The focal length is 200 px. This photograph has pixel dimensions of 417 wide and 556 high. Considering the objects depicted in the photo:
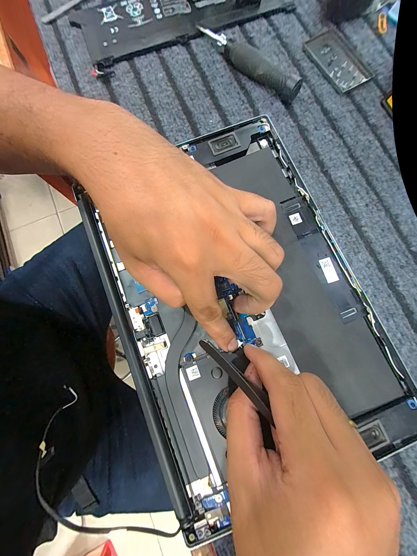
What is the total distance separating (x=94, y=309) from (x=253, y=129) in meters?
0.424

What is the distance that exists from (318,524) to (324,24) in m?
0.437

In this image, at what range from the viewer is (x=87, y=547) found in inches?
31.81

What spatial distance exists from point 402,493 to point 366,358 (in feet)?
0.345

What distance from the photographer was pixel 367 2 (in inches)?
9.14

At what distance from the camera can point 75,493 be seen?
0.332m

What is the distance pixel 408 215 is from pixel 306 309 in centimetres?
14.4

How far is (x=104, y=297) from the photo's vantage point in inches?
17.28

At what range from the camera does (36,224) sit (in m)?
1.059

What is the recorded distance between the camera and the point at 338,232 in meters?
0.201

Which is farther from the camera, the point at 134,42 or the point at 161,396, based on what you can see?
the point at 134,42

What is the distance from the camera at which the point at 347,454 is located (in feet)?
0.310

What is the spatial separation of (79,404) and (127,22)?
23.16 inches

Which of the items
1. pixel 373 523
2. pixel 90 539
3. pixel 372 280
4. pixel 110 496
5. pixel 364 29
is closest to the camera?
pixel 373 523

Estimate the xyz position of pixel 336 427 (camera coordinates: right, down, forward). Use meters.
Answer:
(0.065, 0.076, 0.104)

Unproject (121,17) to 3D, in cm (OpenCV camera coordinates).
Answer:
(-10.7, -32.0, 25.0)

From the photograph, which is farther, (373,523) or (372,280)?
(372,280)

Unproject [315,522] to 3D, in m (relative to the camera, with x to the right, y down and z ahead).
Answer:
(0.041, 0.095, 0.079)

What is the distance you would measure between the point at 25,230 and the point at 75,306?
97.7 centimetres

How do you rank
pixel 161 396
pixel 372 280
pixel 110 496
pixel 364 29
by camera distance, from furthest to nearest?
pixel 110 496 > pixel 364 29 > pixel 372 280 > pixel 161 396

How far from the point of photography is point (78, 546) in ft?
2.683

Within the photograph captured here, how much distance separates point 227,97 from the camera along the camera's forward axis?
23.3 centimetres

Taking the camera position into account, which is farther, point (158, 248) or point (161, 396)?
point (161, 396)
